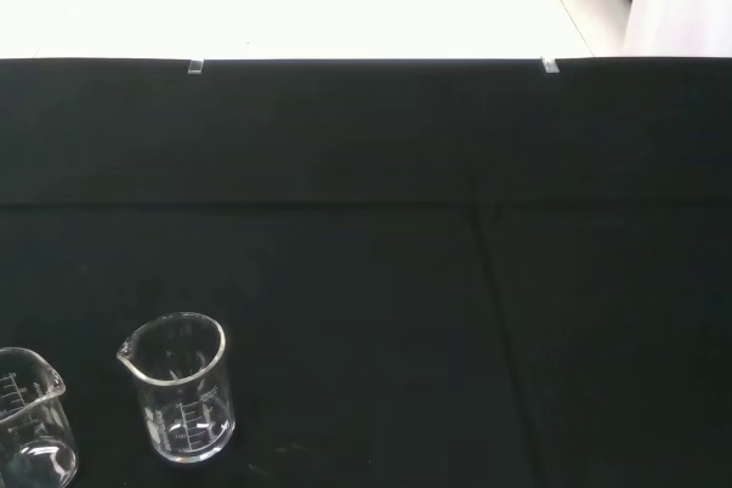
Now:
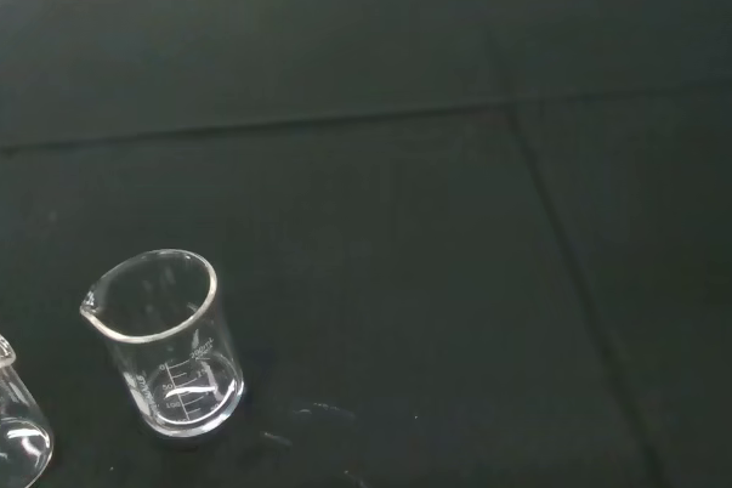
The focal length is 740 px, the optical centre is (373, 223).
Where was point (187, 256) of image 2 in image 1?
[204, 319]
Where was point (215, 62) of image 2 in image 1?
[228, 142]
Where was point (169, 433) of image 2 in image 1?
[173, 459]
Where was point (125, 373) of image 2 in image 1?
[146, 407]
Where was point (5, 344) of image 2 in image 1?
[57, 377]
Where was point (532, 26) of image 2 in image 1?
[499, 135]
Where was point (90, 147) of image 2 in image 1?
[117, 209]
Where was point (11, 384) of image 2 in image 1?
[52, 409]
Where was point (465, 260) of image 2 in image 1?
[423, 335]
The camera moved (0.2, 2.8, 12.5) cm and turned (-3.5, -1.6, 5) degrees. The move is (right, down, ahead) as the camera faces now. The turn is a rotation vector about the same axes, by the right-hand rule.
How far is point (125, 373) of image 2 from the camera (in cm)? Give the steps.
In image 1: (146, 407)
Lens distortion: small
Without the rotation = (146, 407) rotated by (3.5, 1.6, -5) degrees = (186, 376)
Parallax in x = 186 - 125 = 61 px
Pixels from centre = 186 - 373 = -187 px
Depth = (focal length * move right - pixels from centre * move ahead) / parallax = (740 * 0.2 - (-187) * 12.5) / 61 = (148 - (-2337.5)) / 61 = 2485.5 / 61 = 40.7 cm
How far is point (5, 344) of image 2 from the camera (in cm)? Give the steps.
In image 1: (57, 377)
Lens distortion: small
Without the rotation = (57, 377) rotated by (3.5, 1.6, -5) degrees = (97, 354)
Parallax in x = 97 - 5 = 92 px
Pixels from centre = 97 - 373 = -276 px
Depth = (focal length * move right - pixels from centre * move ahead) / parallax = (740 * 0.2 - (-276) * 12.5) / 92 = (148 - (-3450)) / 92 = 3598 / 92 = 39.1 cm
